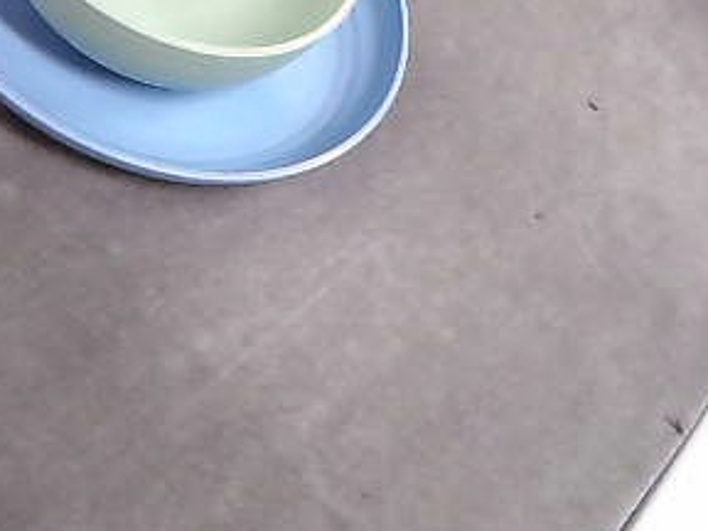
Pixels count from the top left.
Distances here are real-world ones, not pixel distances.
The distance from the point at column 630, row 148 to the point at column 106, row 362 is 286 millimeters.
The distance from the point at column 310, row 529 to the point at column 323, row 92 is 182 millimeters.
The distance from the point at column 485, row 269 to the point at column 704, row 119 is 183 millimeters.
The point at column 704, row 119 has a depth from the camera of 573 millimeters.
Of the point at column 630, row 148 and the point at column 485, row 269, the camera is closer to the point at column 485, row 269.
